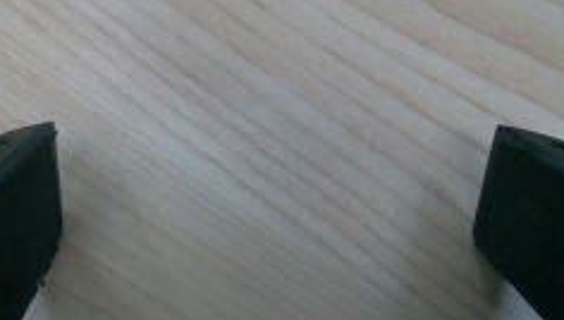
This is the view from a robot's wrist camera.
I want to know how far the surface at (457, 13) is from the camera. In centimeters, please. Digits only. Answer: 13.2
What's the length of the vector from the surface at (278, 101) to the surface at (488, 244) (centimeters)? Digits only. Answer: 5.0
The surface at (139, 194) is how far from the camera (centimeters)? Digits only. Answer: 10.4
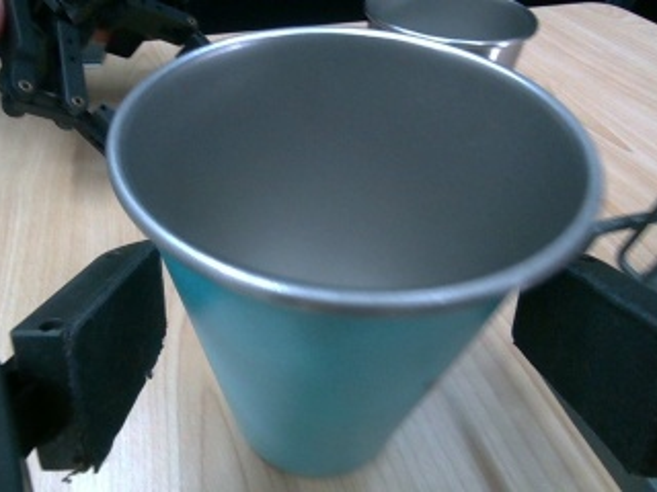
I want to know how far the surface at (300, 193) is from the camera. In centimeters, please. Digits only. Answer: 12.5
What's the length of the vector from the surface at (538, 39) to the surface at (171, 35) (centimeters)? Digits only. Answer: 32.3
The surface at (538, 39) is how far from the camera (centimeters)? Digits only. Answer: 41.1
